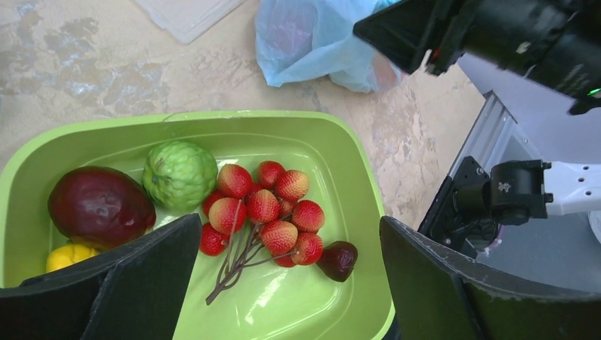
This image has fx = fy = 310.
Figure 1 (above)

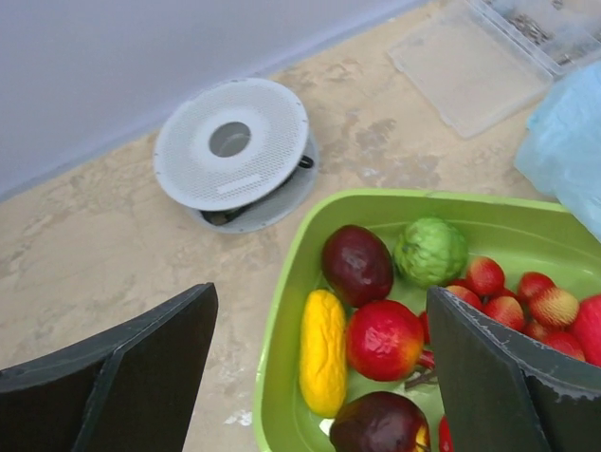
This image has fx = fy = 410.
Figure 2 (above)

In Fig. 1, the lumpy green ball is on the left.
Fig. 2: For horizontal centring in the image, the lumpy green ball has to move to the left.
